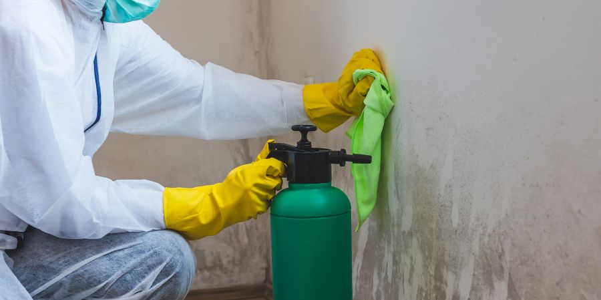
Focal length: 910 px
Relative to the camera, the sprayer lid sits at a depth of 5 feet.
Relative to the camera, the green microfiber rag sits at a depth of 5 feet.
Relative to the camera, the black nozzle valve at pixel x=348, y=158 sits at a depth of 5 feet.
Relative to the camera, the spot at pixel x=121, y=4 sits at a depth of 5 feet.
Relative to the camera, the spot at pixel x=238, y=81 sits at a depth of 6 feet.
Relative to the camera, the spot at pixel x=483, y=1 sits at a depth of 4 feet.
